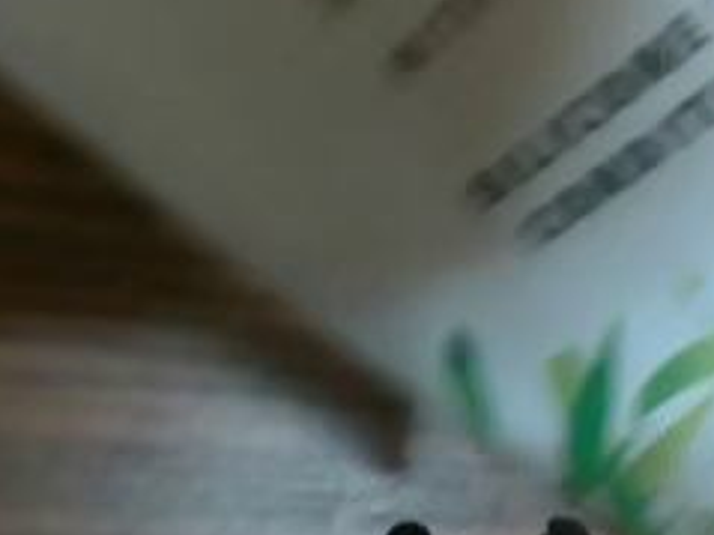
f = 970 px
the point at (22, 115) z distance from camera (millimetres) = 86
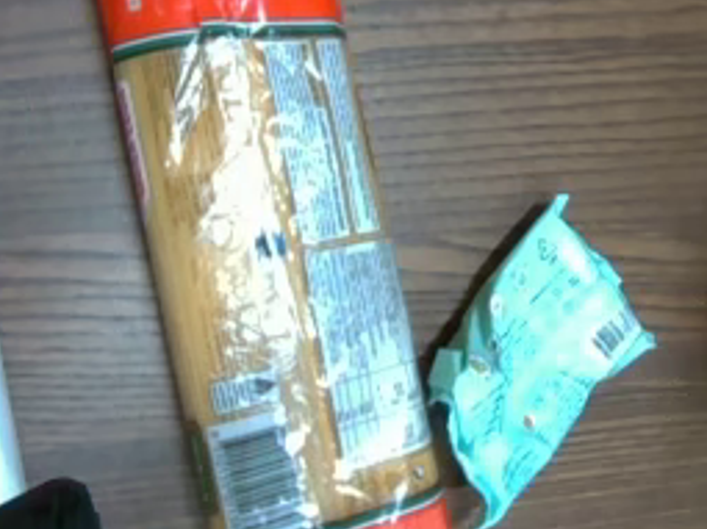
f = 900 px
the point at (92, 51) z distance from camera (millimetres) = 352
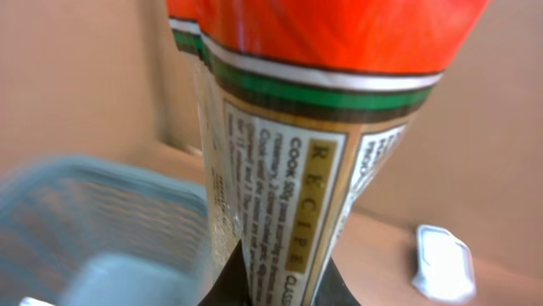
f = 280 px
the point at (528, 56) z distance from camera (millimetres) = 424
